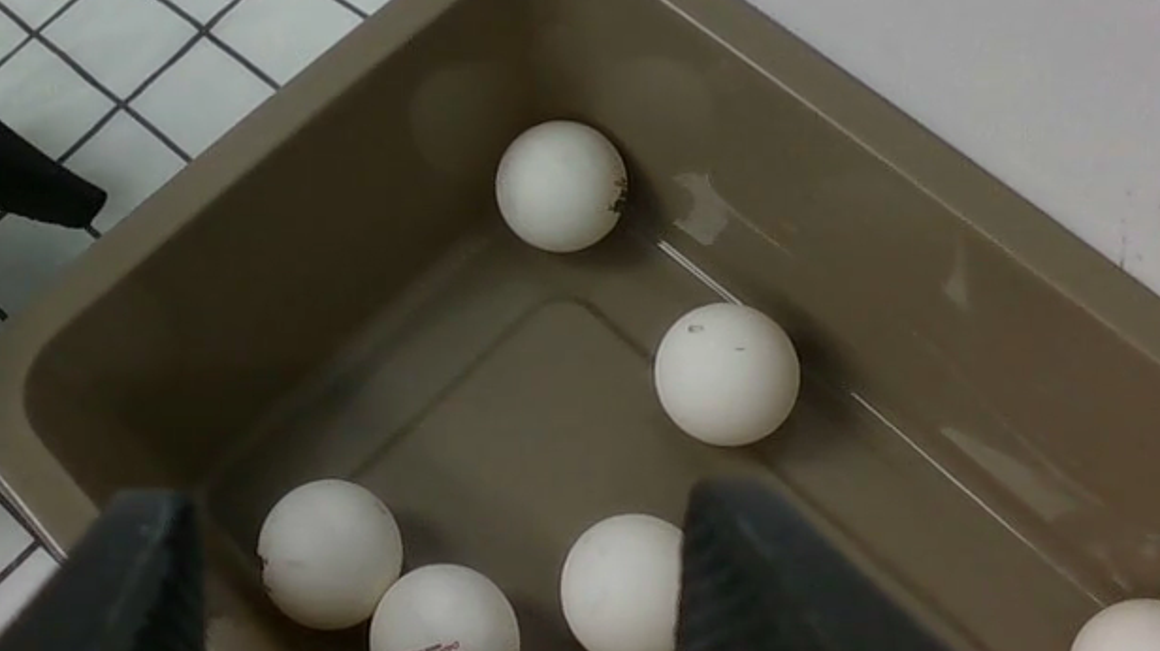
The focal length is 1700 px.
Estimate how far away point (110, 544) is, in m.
0.106
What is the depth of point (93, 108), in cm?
58.9
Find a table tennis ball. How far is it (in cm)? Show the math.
Position in the image: (328, 539)
Endpoints: (283, 612), (371, 493)
Size in pixels = sqrt((371 - 283)^2 + (612 - 493)^2) = 148 px
Actual size: about 3.9 cm
Distance = focal length * actual size / size in pixels = 1700 * 3.9 / 148 = 44.8 cm
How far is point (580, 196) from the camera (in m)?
0.510
